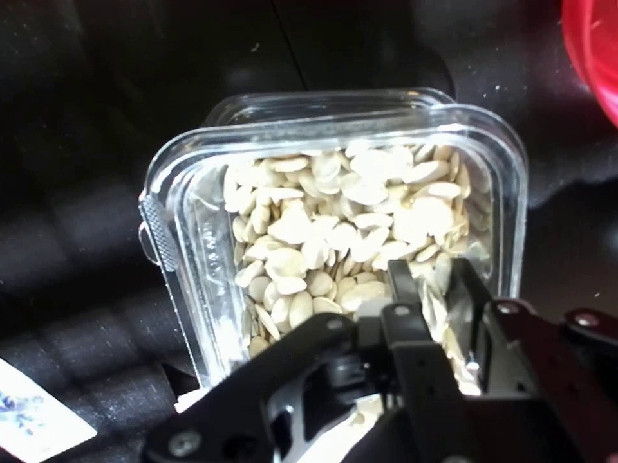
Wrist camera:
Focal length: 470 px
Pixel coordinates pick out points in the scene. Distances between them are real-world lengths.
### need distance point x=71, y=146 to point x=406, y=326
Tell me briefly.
I get 19.9 centimetres.

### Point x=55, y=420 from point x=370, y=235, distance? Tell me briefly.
Around 27.6 centimetres.

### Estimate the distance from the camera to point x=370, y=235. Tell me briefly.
The camera is 20.7 centimetres from point x=370, y=235.

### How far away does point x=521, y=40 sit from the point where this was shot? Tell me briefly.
Its depth is about 21.0 centimetres.

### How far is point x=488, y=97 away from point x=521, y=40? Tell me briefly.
They're about 2.8 centimetres apart.

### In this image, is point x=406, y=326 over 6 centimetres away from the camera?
Yes

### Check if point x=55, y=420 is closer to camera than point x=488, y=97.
No

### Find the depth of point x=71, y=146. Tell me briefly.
The depth is 24.2 centimetres.

